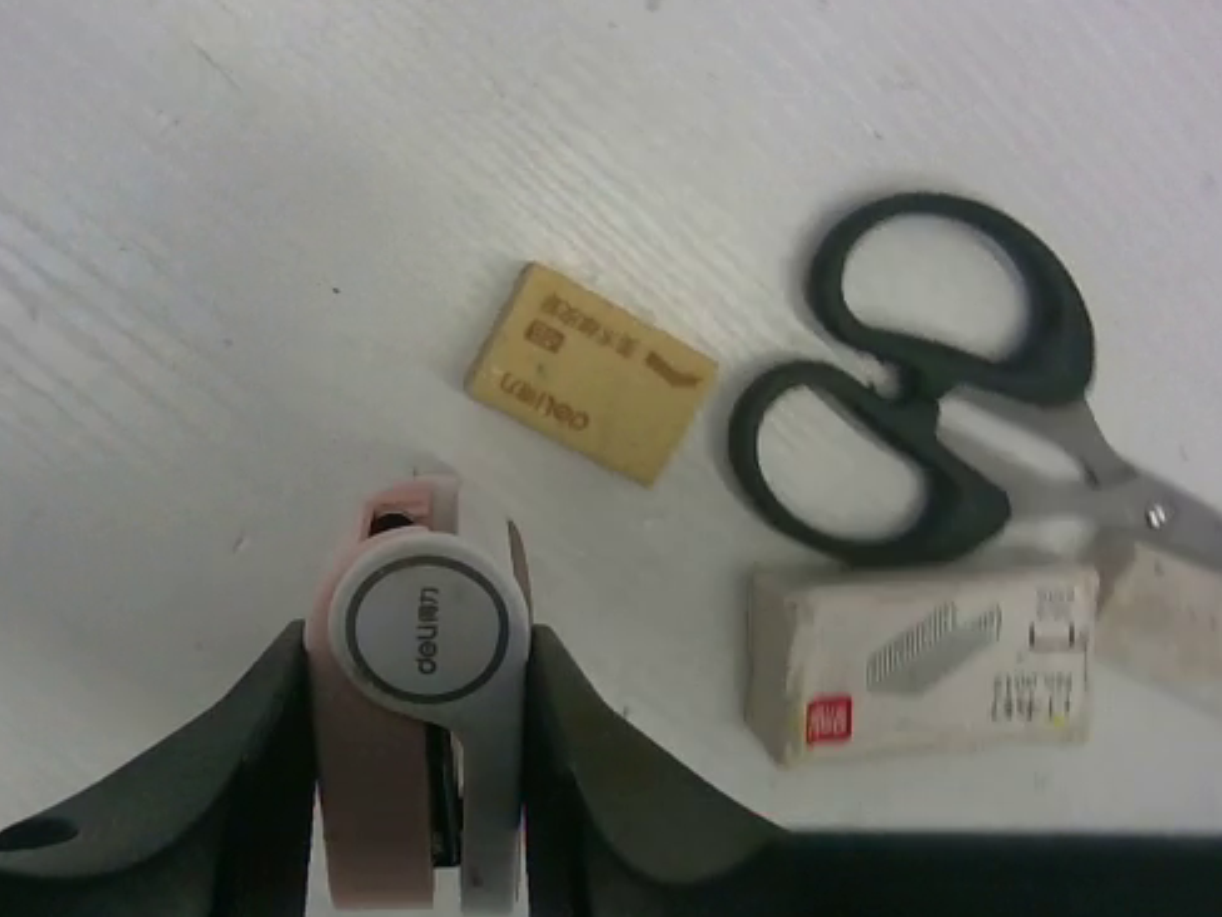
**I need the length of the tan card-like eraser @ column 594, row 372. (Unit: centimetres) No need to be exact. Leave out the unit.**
3

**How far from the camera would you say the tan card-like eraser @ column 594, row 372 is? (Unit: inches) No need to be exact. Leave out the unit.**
6

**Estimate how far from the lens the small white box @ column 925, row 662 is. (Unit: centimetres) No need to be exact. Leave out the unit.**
16

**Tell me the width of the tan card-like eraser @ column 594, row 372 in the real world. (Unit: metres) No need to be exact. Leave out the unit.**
0.02

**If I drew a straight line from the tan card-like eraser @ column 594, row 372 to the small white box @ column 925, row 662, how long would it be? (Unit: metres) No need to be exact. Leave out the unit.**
0.07

